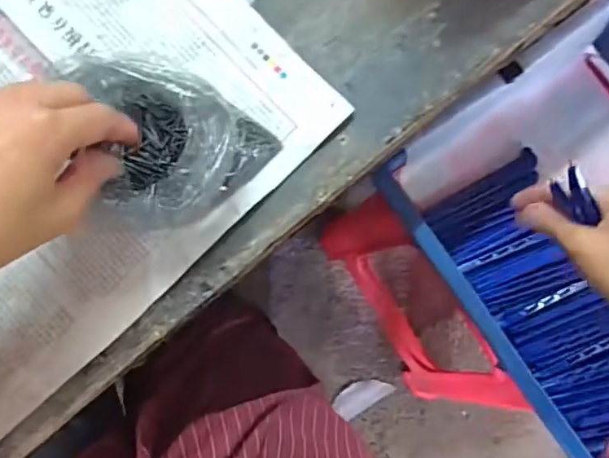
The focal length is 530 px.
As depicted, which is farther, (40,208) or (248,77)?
(248,77)

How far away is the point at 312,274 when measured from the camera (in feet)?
3.145

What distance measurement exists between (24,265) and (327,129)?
218 millimetres

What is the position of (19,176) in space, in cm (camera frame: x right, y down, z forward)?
(-12.9, -2.4, 23.5)

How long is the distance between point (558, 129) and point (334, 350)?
1.880 ft

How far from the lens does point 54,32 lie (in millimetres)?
358

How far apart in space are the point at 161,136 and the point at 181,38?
0.236 feet

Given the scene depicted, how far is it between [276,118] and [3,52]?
0.191 metres

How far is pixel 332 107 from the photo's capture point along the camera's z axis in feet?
1.174

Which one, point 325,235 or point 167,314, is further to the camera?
point 325,235

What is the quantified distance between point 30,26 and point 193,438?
325 millimetres

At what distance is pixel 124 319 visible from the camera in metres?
0.337

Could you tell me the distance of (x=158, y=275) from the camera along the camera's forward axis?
340 millimetres

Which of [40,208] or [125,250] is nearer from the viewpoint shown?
[40,208]

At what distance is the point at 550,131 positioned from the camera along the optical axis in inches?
20.49

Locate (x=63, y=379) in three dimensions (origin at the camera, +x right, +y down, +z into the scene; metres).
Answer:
(-0.152, 0.095, 0.324)

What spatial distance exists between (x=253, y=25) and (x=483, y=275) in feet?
0.962

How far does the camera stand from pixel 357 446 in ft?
1.561

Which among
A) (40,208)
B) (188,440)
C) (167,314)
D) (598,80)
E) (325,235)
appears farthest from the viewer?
(325,235)

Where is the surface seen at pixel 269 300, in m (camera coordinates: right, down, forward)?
(-0.065, 0.133, 0.979)

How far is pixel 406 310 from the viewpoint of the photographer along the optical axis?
0.951m

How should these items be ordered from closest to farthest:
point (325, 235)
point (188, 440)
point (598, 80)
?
point (188, 440) → point (598, 80) → point (325, 235)

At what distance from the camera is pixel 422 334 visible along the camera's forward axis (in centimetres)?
94.9
